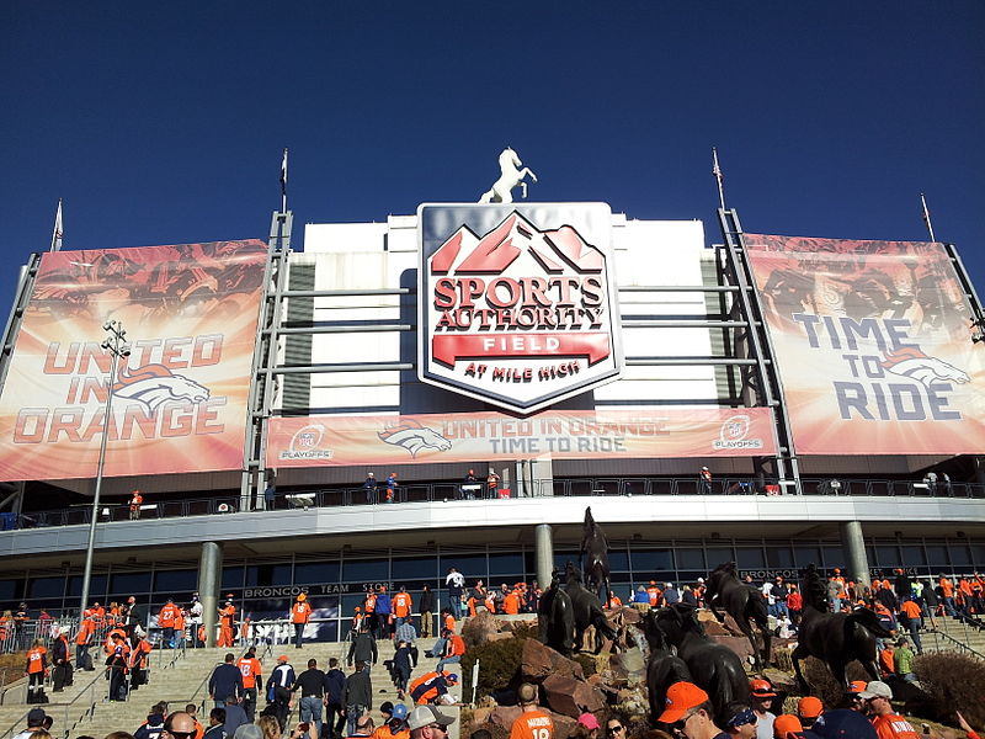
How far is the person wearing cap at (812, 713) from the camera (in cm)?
833.6
